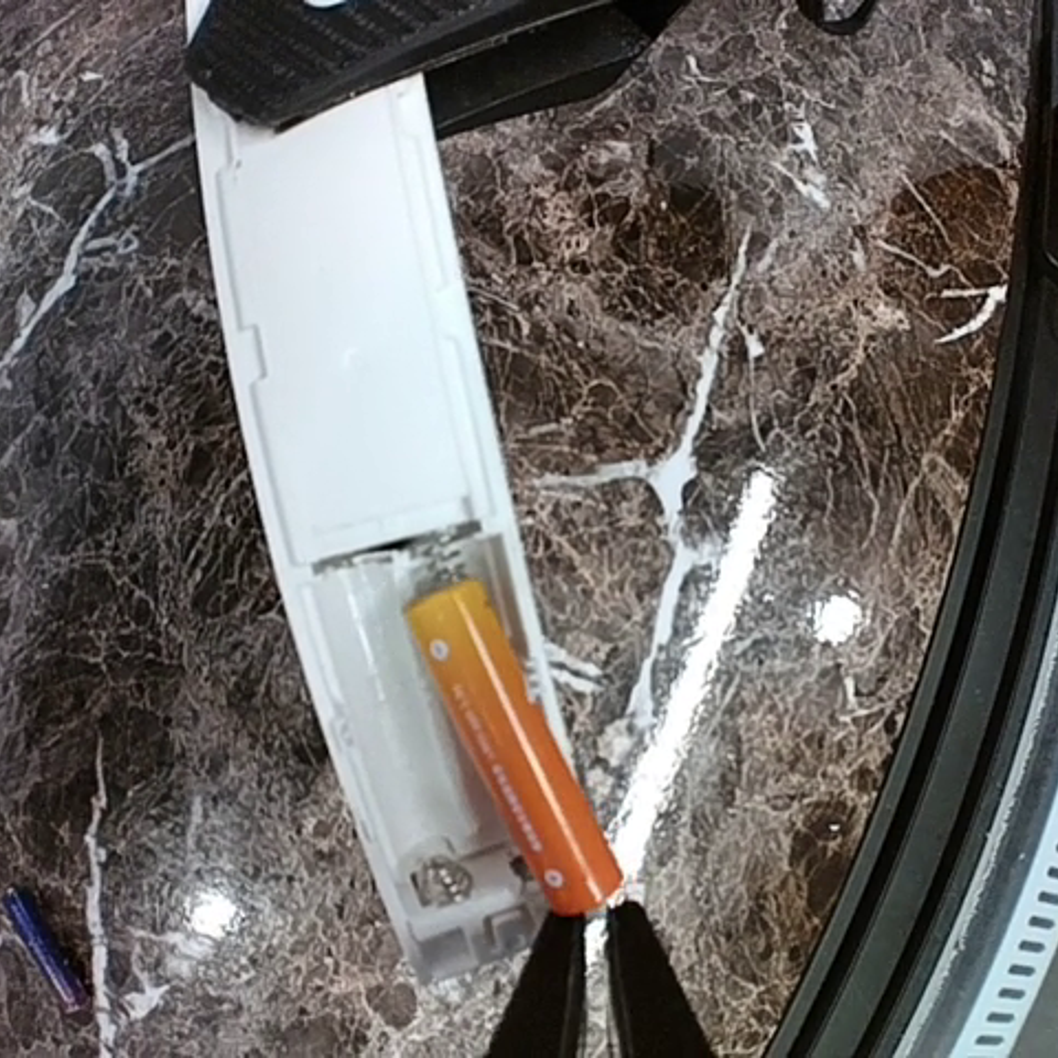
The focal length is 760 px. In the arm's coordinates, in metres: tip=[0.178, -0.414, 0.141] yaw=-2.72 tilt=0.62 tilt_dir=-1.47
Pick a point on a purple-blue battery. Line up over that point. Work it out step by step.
Purple-blue battery: pixel (20, 909)
Going straight down, the gripper lands at: (499, 784)
Gap right in the image ≈ -0.155 m
Gap up in the image ≈ -0.047 m
Image right, in the arm's axes = (cos(yaw), sin(yaw)) = (cos(-2.72), sin(-2.72)) = (-0.912, -0.409)
Image up, in the arm's axes = (-sin(yaw), cos(yaw)) = (0.409, -0.912)
Move = gap right × image right + gap up × image up = -0.155 × (-0.912, -0.409) + (-0.047) × (0.409, -0.912) = (0.122, 0.106) m
New position = tip + move = (0.178, -0.414) + (0.122, 0.106) = (0.300, -0.308) m
Distance to move = √(0.122² + 0.106²) = 0.162 m
Already lined up (within 0.02 m)? 0.162 ≥ 0.02, so no
